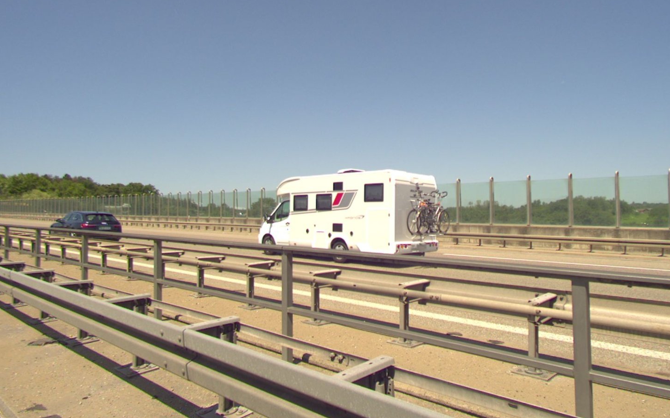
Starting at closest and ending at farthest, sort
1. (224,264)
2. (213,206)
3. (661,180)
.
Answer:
(224,264), (661,180), (213,206)

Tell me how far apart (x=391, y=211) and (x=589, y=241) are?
11.7 meters

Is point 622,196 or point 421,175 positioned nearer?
point 421,175

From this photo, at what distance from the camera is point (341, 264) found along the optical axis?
47.9 feet

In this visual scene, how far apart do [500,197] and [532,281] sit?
97.1 inches

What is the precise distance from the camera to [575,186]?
2146cm

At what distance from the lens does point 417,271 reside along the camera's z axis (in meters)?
12.8

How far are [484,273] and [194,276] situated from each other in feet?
23.9

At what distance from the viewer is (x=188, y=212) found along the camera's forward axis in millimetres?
46703

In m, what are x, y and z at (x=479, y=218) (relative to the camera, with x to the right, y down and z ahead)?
(3.61, 0.24, 11.44)

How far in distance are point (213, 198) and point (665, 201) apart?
3562 centimetres

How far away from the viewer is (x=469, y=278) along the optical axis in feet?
36.9

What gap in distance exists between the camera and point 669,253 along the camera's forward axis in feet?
61.0

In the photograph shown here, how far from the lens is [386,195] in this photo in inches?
521

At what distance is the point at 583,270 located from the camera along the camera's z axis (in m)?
13.4

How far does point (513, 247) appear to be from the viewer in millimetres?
12638

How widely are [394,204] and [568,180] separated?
12819 millimetres

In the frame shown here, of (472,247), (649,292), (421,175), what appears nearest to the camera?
(649,292)

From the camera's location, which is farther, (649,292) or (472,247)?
(472,247)

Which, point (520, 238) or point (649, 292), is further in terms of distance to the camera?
point (520, 238)

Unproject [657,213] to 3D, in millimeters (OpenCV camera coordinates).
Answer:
(13686, 178, 19053)

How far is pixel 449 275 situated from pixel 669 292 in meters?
4.69

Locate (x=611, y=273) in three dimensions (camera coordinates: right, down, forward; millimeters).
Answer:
(7709, 1754, 12627)
